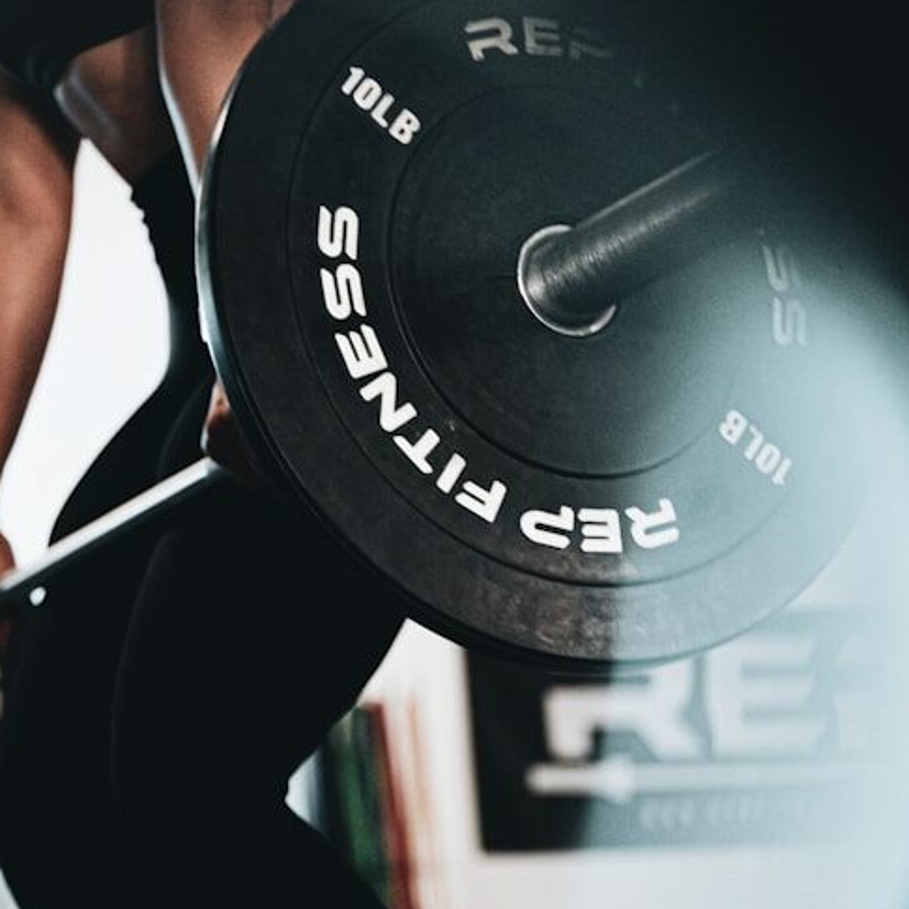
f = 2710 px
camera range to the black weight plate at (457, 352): 1.8 m
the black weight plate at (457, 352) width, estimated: 0.4 m
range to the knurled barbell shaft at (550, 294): 1.9 m
